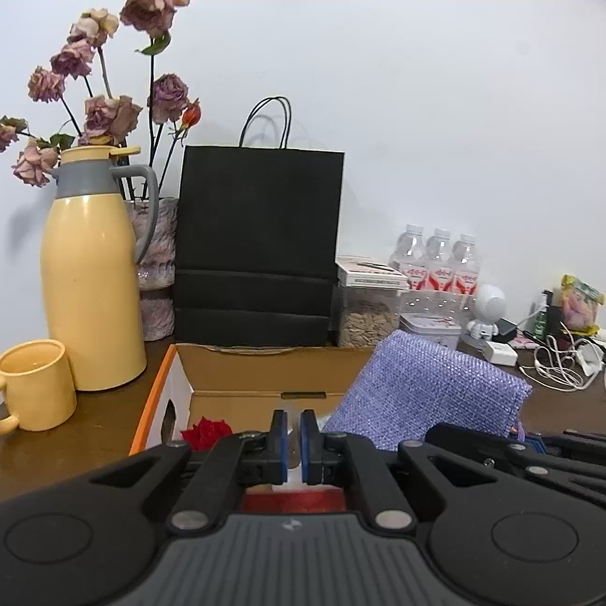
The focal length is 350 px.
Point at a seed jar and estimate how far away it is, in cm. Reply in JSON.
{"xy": [367, 317], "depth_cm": 56.2}
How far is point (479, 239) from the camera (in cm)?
64.2
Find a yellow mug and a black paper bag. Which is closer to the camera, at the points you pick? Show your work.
Yellow mug: at (33, 385), depth ≈ 29.2 cm
Black paper bag: at (258, 242), depth ≈ 51.7 cm
Comparison: 29.2 < 51.7
Answer: yellow mug
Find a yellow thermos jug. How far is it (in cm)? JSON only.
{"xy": [89, 279], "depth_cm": 35.7}
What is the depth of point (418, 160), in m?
0.577
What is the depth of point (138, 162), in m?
0.536
